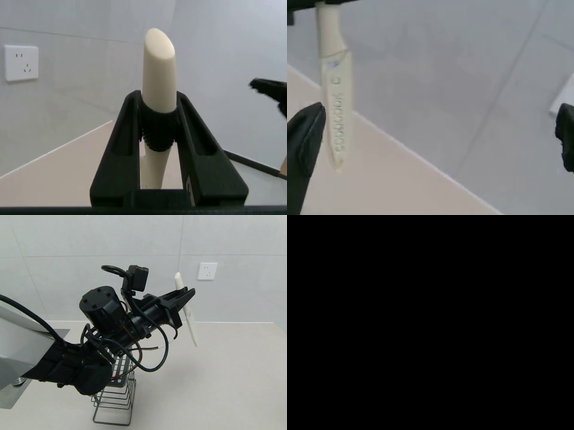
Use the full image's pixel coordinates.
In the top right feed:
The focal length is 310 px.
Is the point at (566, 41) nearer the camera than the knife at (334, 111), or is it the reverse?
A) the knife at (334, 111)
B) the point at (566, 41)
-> A
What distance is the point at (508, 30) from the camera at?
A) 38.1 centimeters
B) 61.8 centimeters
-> B
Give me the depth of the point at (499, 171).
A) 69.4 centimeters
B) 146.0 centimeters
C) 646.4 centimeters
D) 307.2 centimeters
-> A
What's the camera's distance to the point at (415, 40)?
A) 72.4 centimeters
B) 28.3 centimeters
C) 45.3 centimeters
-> A
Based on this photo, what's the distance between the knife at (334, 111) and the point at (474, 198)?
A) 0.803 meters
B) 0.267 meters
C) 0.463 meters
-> C
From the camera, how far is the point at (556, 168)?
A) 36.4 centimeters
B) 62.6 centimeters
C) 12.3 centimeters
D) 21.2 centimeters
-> B
